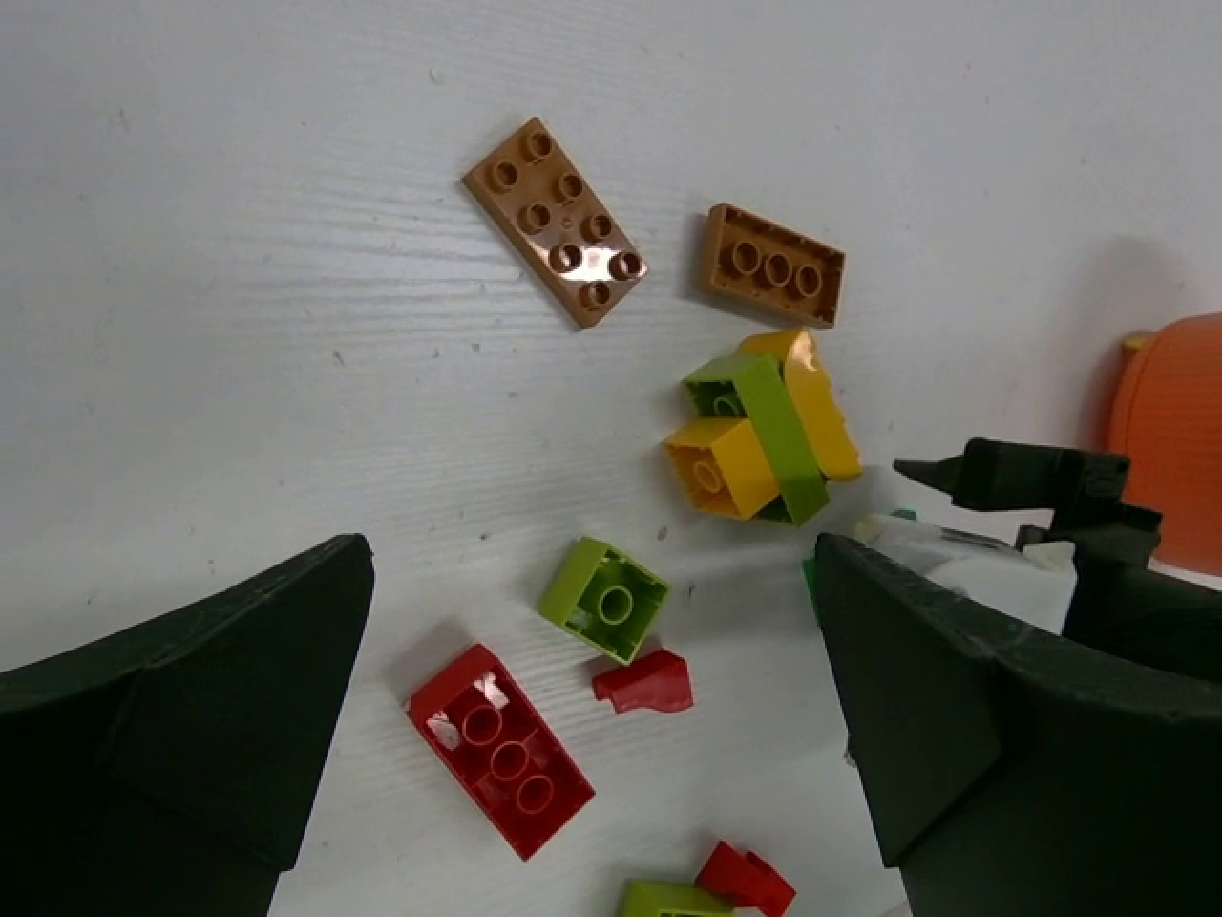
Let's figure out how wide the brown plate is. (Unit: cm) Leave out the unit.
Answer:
3.3
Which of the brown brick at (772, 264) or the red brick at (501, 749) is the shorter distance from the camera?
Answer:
red brick
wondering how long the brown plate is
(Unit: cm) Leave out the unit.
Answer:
6.2
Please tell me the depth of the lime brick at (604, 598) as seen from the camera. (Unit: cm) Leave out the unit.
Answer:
26.0
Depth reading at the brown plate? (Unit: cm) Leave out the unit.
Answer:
24.6
